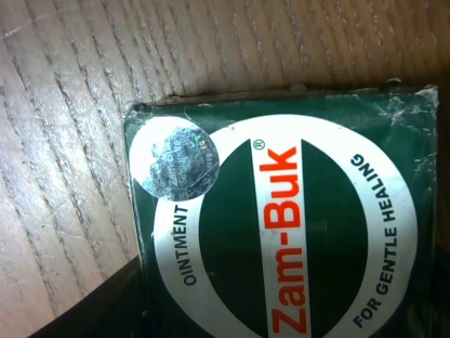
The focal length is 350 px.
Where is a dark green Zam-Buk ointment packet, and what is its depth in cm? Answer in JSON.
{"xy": [283, 182], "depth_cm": 7.0}
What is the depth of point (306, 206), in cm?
7.1
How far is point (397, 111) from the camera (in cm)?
6.7
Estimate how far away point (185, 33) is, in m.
0.088
